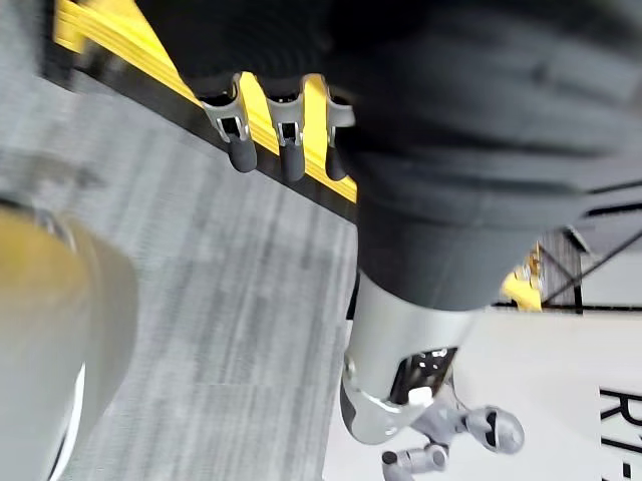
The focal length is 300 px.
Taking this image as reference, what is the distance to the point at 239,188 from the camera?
0.710 metres

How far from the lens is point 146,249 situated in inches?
21.83

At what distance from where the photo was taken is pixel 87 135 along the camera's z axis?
515mm

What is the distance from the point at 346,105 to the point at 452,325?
0.072 m

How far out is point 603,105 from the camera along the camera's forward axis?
0.048m

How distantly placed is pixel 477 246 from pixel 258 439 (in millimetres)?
776

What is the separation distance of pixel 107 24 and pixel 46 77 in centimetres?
21.5

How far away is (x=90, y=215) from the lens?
19.86 inches

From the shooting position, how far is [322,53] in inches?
2.47

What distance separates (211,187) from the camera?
25.93 inches

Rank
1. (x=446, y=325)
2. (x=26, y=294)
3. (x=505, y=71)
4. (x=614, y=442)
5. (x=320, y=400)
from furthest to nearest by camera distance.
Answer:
(x=320, y=400) → (x=614, y=442) → (x=26, y=294) → (x=446, y=325) → (x=505, y=71)

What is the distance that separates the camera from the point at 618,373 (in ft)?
1.395

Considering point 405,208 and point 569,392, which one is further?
point 569,392

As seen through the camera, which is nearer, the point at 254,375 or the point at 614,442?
the point at 614,442

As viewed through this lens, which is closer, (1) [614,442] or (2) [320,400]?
(1) [614,442]

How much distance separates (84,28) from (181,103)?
0.238 meters

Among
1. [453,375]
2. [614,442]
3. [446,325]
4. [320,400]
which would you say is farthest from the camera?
[320,400]

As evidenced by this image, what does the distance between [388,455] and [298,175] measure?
680 millimetres

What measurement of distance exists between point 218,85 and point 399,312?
89 mm

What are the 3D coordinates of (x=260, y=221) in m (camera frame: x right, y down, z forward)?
(-0.170, -0.066, 0.739)

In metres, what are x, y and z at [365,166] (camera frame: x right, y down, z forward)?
(0.008, -0.018, 0.065)

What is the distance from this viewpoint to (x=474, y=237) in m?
0.063

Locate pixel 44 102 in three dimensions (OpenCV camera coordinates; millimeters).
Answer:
(-457, -235, 480)
